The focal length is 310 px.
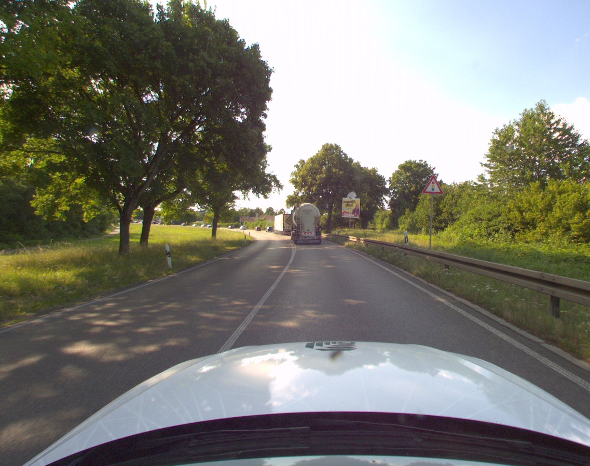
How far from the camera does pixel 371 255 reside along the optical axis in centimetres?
1581

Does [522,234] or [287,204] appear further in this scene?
[287,204]

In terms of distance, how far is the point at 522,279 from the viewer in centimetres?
488

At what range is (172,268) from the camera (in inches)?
525

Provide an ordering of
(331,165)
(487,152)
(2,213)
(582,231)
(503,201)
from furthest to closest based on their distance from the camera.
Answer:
(331,165) > (2,213) > (487,152) > (503,201) > (582,231)

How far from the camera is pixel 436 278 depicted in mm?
7790

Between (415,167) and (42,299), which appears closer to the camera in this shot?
(42,299)

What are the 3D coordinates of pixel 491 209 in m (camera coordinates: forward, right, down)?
(19.09, 13.10, -1.54)

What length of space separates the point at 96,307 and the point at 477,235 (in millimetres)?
20479

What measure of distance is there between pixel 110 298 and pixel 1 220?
33.7m

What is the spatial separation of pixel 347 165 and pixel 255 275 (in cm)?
3836

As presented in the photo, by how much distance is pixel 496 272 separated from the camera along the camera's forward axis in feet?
18.5

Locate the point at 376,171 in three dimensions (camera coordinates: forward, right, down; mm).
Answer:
(74093, 20508, -14993)

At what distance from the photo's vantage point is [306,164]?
47.8 m

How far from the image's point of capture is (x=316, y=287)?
7.86m

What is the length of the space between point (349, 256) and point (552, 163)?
15069mm

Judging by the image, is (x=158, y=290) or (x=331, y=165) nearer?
(x=158, y=290)

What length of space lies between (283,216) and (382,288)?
49089 millimetres

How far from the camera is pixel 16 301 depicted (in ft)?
26.7

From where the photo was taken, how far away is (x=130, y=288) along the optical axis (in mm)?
9296

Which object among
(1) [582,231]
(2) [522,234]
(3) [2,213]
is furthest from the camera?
(3) [2,213]

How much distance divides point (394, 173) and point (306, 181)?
1283 inches

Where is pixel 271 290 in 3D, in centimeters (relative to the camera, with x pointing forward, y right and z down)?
(766, -53, 139)
